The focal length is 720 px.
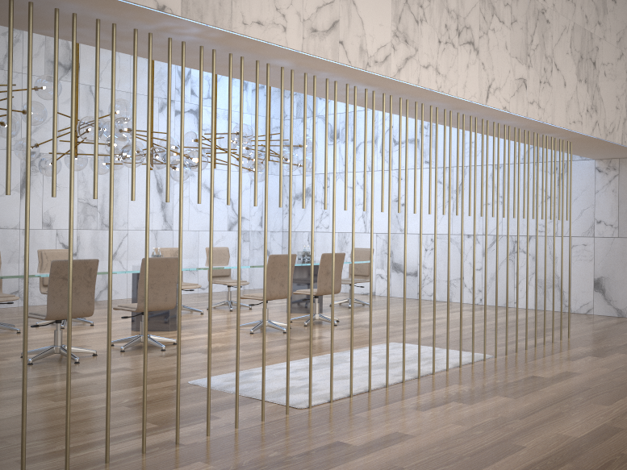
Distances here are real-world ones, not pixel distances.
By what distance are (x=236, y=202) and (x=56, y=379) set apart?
29.6 feet

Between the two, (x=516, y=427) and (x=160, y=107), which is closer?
(x=516, y=427)

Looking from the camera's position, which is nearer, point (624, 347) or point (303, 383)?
point (303, 383)

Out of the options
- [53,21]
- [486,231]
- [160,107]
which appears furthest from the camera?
[160,107]

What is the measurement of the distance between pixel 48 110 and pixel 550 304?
29.3ft

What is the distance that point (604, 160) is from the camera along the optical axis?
11271mm

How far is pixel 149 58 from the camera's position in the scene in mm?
4181

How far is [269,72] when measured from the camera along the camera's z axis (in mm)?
4896

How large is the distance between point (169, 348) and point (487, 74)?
4.36m

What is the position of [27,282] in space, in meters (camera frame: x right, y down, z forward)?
(-1.44, 0.24, 3.66)

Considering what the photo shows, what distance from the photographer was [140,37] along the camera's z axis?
4479mm

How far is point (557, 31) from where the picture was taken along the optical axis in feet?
25.6

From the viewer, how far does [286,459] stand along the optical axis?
412 centimetres

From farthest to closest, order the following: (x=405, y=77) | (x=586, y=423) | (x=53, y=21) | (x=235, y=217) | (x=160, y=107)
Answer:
(x=235, y=217)
(x=160, y=107)
(x=405, y=77)
(x=586, y=423)
(x=53, y=21)

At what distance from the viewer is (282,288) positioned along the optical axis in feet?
30.0

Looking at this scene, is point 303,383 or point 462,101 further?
point 462,101

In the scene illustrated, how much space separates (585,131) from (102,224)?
8.22 metres

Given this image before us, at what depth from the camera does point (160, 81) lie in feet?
44.5

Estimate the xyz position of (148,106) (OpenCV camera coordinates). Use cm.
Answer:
(-96, -75, 418)

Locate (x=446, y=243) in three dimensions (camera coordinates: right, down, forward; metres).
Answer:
(2.47, 0.15, 13.22)

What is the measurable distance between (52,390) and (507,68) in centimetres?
506

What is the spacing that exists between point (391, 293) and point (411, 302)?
109cm

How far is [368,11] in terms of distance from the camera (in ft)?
17.3
